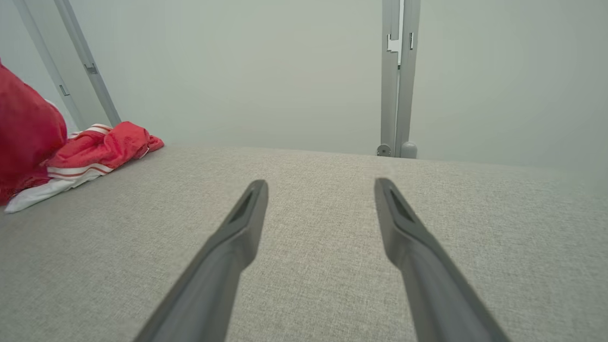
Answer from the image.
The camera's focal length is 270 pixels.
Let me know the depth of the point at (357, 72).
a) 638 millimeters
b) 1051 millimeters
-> a
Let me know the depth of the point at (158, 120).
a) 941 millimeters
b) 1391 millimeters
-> a
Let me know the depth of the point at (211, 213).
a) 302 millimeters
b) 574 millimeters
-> a
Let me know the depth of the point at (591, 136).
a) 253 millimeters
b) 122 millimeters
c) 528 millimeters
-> c
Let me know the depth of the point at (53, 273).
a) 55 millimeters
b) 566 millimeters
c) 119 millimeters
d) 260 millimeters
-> d
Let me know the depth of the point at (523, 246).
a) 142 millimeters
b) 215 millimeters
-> b
